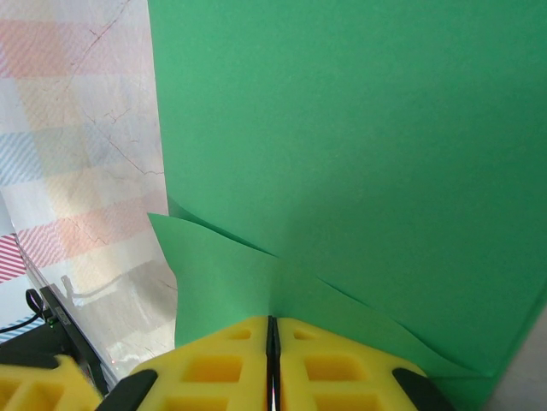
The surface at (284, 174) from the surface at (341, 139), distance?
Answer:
17 millimetres
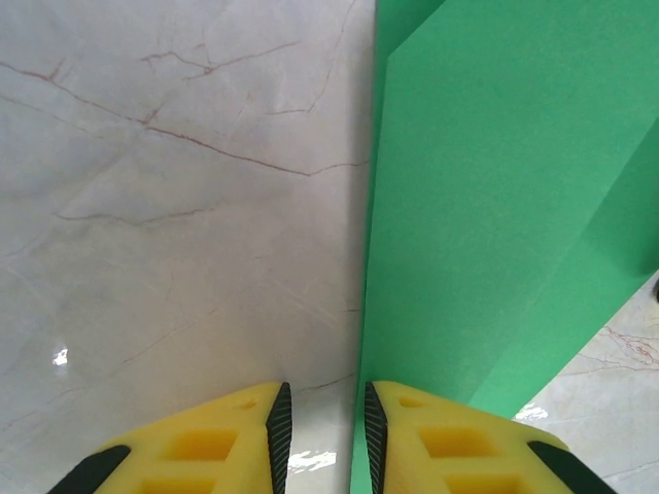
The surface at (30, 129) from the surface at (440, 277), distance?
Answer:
83 millimetres
